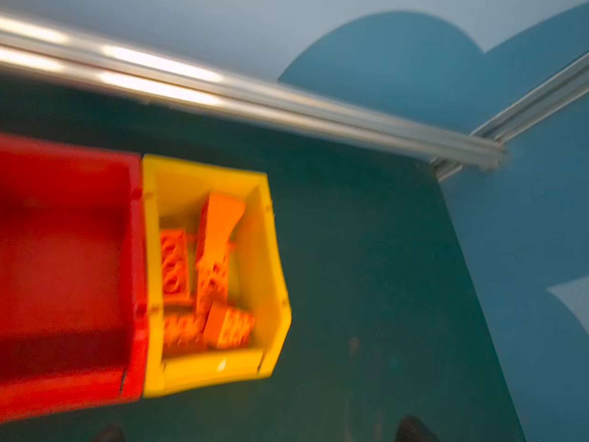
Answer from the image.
[request] camera to point (87, 334) longer than camera to point (424, 319)? Answer yes or no.
[reply] no
[request] Which is further off, the red container at (47, 286) or point (354, 359)?
[reply] point (354, 359)
[request] Compute the depth of the yellow bin at (272, 258) in camera coordinates. Round it.
[reply] 28 centimetres
[request] What depth would a depth sensor at the camera report for the red bin at (42, 152)? Round it.
[reply] 22 centimetres
[request] What's the camera's distance to point (354, 416)? Round it.
[reply] 35 centimetres
